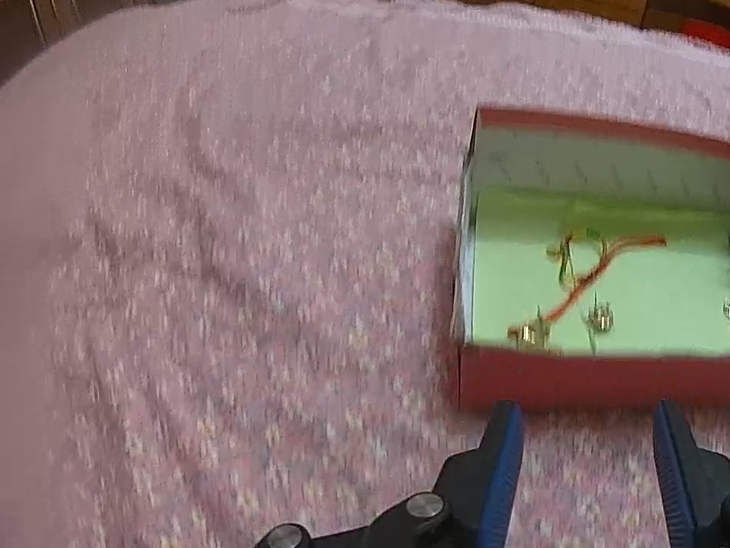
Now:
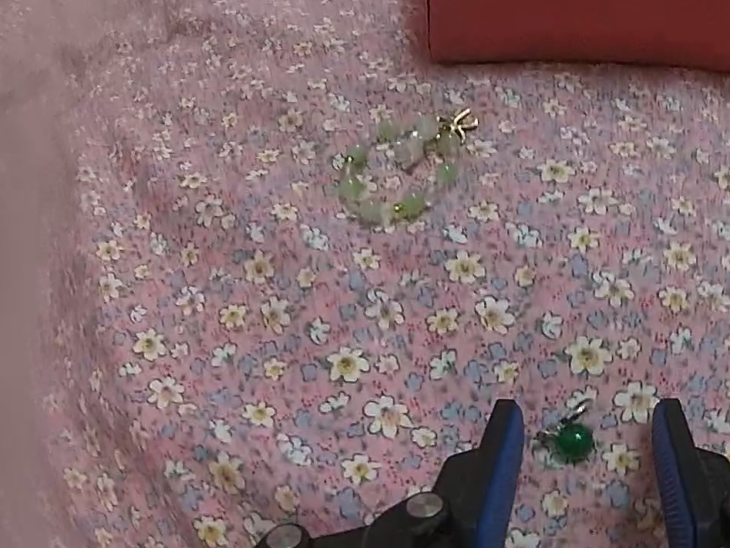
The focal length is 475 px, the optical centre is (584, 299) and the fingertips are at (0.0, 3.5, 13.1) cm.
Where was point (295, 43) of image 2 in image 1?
[330, 354]
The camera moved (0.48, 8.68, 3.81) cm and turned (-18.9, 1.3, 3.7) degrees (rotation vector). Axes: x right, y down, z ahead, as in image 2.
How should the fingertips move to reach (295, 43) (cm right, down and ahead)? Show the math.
In image 1: (330, 354)
Lens distortion: too large to triangulate
Depth by eye: about 17.1 cm
Right of the camera: about -13.8 cm
Down from the camera: about -12.2 cm
Offset = (right, down, depth) - fingertips = (-13.8, -12.2, 17.1) - (0.0, 3.5, 13.1) = (-13.8, -15.7, 4.0) cm
Would the fingertips close on that exact spot? no
